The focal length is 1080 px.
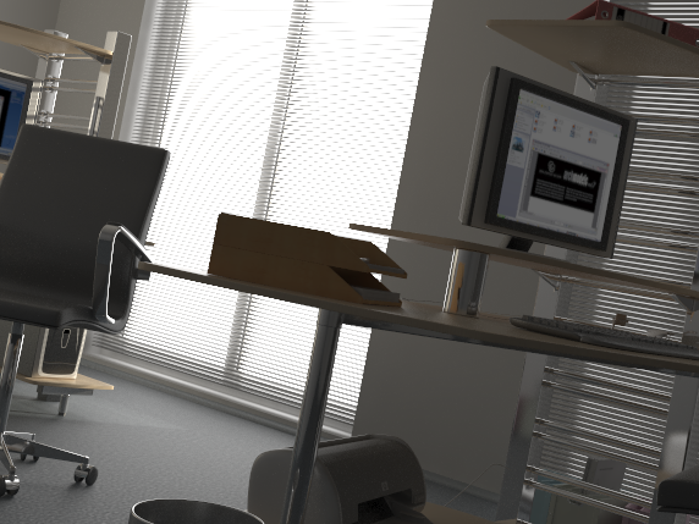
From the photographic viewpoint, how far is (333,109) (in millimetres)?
5203

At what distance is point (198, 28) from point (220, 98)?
0.38 m

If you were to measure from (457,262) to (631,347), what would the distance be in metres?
0.45

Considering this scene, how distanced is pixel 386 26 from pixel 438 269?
129cm

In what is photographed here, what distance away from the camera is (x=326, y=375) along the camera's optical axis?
1.91 m

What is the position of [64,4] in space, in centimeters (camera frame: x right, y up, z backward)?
(-164, 150, -649)

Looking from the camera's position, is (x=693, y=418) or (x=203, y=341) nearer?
(x=693, y=418)

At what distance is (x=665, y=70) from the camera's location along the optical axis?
2.82m

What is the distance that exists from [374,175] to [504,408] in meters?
1.36

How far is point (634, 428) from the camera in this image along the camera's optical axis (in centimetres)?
384

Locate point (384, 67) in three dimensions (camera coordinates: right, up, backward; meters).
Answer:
(0.16, 0.88, -4.89)

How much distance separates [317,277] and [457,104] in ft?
8.70

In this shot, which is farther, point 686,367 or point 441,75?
point 441,75

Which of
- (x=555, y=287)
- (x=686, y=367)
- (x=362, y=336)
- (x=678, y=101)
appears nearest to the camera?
(x=686, y=367)

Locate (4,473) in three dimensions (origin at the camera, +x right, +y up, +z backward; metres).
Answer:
(-1.01, -0.62, -3.31)

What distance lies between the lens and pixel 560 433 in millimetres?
4040

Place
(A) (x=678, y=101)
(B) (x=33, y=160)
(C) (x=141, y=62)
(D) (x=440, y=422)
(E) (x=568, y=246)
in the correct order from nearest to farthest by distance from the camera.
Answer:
(E) (x=568, y=246) < (B) (x=33, y=160) < (A) (x=678, y=101) < (D) (x=440, y=422) < (C) (x=141, y=62)

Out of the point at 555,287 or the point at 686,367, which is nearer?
the point at 686,367

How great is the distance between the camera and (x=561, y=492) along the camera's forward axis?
9.84ft

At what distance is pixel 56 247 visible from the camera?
3.46m

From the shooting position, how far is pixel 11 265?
3489 millimetres

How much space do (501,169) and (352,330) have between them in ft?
7.73

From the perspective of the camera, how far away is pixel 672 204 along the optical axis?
3840mm
